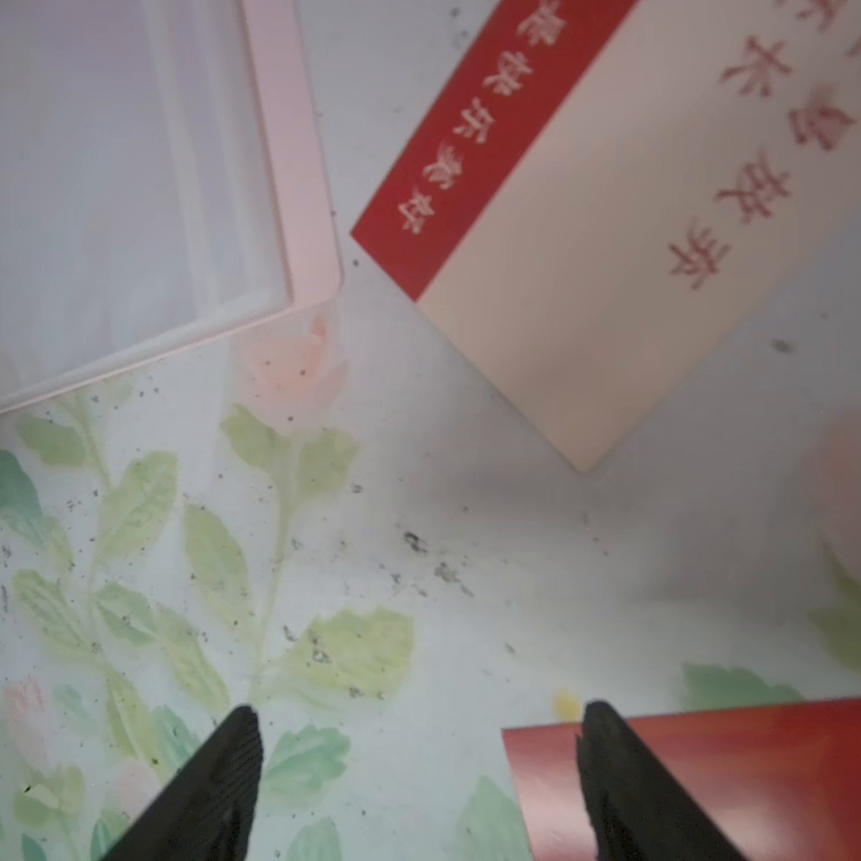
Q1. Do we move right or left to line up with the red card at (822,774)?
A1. right

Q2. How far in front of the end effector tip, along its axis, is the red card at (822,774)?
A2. The red card at (822,774): 0.006 m.

